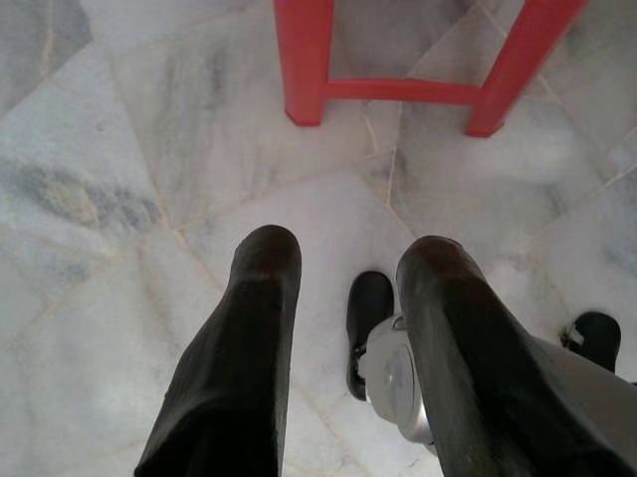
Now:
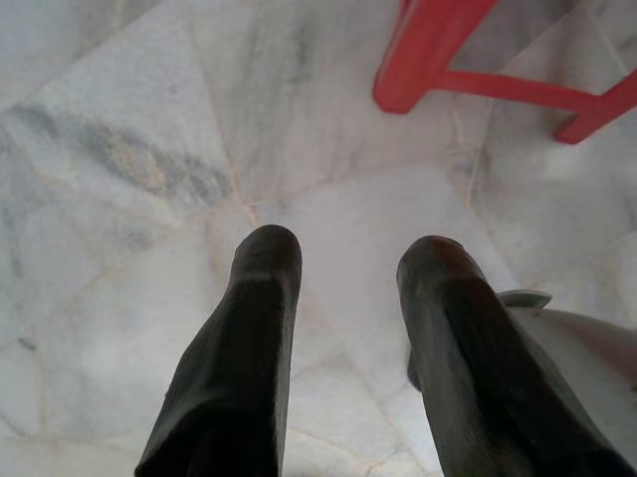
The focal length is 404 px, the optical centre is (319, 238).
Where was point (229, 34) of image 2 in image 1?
[147, 70]
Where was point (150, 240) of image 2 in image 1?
[87, 272]
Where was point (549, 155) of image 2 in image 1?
[463, 151]
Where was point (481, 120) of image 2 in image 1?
[393, 124]
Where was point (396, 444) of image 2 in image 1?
[343, 456]
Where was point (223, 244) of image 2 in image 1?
[156, 269]
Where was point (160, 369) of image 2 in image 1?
[105, 398]
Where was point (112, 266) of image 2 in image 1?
[53, 301]
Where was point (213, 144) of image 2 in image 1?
[140, 174]
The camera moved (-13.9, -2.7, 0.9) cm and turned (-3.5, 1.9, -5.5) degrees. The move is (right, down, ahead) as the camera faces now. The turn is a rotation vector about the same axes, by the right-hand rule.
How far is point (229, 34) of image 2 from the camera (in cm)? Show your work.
In image 1: (147, 70)
Lens distortion: small
With the camera's turn undone = (147, 70) rotated by (3.5, -1.9, 5.5) degrees = (145, 20)
Shift in x = 145 - 229 = -84 px
Pixels from centre = 145 - 319 = -174 px
Depth = (focal length * move right - pixels from centre * move ahead) / shift = (404 * (-13.9) - (-174) * 0.9) / (-84) = (-5615.6 - (-156.6)) / (-84) = -5459 / (-84) = 65.0 cm
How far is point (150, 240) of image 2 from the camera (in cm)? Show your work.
In image 1: (87, 272)
Lens distortion: small
With the camera's turn undone = (87, 272) rotated by (3.5, -1.9, 5.5) degrees = (68, 224)
Shift in x = 68 - 150 = -82 px
Pixels from centre = 68 - 319 = -251 px
Depth = (focal length * move right - pixels from centre * move ahead) / shift = (404 * (-13.9) - (-251) * 0.9) / (-82) = (-5615.6 - (-225.9)) / (-82) = -5389.7 / (-82) = 65.7 cm
